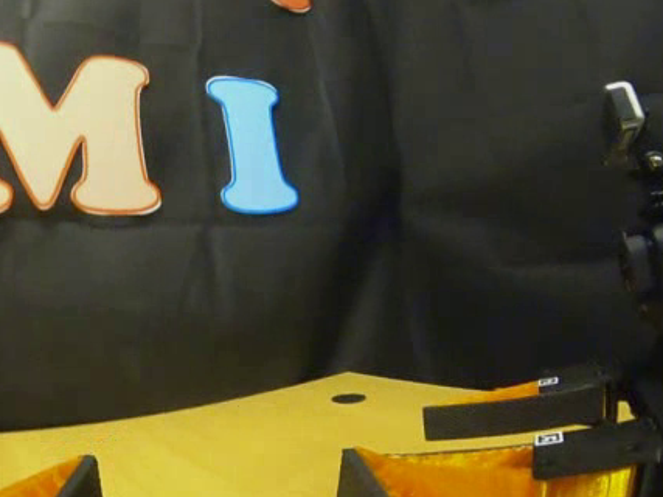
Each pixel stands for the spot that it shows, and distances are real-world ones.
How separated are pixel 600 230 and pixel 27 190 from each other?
0.936 m

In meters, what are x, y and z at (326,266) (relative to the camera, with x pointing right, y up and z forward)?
(-0.008, -0.038, 0.941)

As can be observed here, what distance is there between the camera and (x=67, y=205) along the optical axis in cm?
59.7

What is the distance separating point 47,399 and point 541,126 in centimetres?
99.6

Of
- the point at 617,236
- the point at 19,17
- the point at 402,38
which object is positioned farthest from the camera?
the point at 402,38

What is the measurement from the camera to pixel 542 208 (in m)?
0.887

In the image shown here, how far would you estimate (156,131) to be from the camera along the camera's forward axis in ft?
2.337

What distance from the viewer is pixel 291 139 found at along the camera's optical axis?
0.918m

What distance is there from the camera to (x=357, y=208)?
1020 mm

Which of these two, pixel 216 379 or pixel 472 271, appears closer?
pixel 216 379

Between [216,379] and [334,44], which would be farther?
[334,44]

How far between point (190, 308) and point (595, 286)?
0.711 m

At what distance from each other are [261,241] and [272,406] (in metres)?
0.311

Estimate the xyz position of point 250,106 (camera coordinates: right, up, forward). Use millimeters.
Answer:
(-137, 291, 855)

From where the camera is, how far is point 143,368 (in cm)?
66.3

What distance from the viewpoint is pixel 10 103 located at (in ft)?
1.766

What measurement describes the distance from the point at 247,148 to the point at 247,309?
1.029 ft

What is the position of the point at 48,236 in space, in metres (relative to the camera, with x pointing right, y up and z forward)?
(-0.366, 0.017, 0.573)

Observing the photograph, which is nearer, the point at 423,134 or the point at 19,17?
the point at 19,17

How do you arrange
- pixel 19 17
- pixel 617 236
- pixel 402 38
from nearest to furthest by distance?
pixel 19 17, pixel 617 236, pixel 402 38

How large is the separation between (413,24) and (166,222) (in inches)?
31.28

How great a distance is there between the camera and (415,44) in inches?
41.39

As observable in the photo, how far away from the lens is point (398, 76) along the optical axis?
107.0 cm
